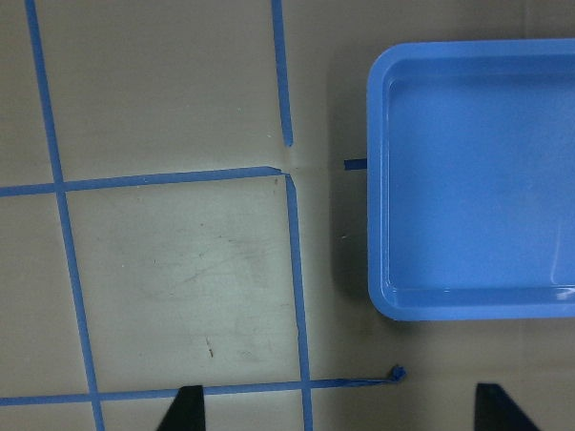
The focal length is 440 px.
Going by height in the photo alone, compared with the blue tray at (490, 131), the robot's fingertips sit lower.
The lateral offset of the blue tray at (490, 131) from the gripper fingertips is 17 cm right.
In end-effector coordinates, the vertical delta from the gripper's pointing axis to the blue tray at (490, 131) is 12 cm up.
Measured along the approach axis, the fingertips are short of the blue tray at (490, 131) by 30 cm.
